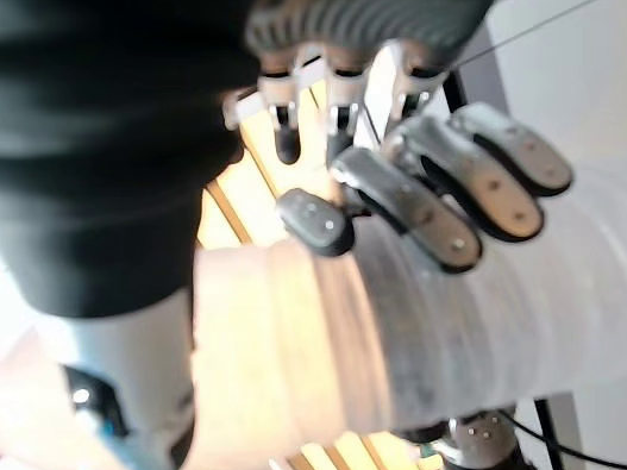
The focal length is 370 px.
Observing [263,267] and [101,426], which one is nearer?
[101,426]

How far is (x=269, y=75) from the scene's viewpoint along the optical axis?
0.488 feet

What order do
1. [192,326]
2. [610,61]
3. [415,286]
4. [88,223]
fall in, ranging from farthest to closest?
1. [610,61]
2. [415,286]
3. [192,326]
4. [88,223]

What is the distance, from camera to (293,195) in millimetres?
132

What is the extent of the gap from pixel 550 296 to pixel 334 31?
0.105 metres

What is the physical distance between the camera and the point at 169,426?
3.18 inches

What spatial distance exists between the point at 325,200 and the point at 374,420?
0.250 feet

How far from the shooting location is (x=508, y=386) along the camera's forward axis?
0.127 m

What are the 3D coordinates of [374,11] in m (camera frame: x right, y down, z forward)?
(0.011, -0.039, 0.070)

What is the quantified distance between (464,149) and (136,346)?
115 millimetres

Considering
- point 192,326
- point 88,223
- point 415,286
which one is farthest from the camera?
point 415,286

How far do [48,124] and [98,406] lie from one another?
5.4 cm

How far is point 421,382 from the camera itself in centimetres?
12.1

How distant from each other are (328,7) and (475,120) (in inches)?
3.56

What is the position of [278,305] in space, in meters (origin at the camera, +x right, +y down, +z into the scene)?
(-0.012, 0.024, 0.125)

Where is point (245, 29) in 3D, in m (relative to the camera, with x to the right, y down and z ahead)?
(-0.010, -0.031, 0.059)

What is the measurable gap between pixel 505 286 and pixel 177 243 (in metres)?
0.103

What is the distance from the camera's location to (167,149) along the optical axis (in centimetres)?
5.6

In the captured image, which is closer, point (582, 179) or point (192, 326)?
point (192, 326)

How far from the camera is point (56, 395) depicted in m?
0.124

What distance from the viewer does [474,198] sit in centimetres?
12.1

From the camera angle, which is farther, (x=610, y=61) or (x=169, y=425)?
(x=610, y=61)

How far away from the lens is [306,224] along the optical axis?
124 millimetres
